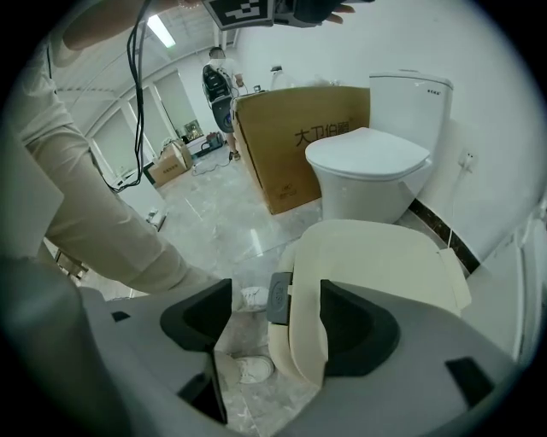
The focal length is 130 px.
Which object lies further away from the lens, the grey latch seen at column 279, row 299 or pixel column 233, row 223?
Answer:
Pixel column 233, row 223, by depth.
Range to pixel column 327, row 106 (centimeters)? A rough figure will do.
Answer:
The camera is 46 centimetres from pixel column 327, row 106.
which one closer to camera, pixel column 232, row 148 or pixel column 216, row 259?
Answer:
The closer one is pixel column 216, row 259.
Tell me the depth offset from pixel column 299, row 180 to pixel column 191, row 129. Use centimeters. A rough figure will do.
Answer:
Estimated 211 centimetres.
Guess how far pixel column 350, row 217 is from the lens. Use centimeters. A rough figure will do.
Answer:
I'd say 41 centimetres.
